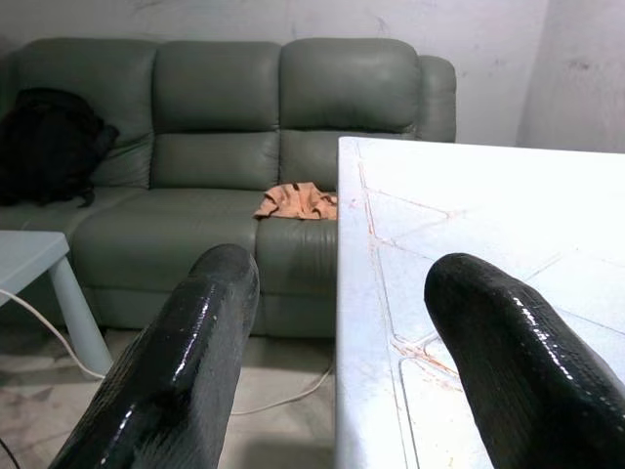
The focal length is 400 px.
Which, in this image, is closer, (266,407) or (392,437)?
(392,437)

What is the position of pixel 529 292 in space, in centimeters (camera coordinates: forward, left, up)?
(7.4, -4.1, -1.1)

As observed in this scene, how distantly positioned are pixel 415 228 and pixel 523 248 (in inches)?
4.19

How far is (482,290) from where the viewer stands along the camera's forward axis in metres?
0.079

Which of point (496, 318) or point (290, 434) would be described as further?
point (290, 434)

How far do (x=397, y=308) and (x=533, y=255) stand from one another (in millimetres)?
171

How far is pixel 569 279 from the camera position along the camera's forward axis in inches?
13.05

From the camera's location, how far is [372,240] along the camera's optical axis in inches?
15.25

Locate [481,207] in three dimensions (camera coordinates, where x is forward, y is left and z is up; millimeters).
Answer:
(480, -206, 32)

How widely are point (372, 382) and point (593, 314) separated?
0.187m

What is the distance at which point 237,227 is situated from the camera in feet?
3.472

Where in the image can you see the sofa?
(195,147)

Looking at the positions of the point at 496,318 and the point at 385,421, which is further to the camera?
the point at 385,421

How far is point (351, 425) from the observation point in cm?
19.9

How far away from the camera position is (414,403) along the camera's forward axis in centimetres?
21.3

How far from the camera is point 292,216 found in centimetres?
109.1

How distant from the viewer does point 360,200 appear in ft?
1.597

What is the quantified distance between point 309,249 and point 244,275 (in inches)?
36.59
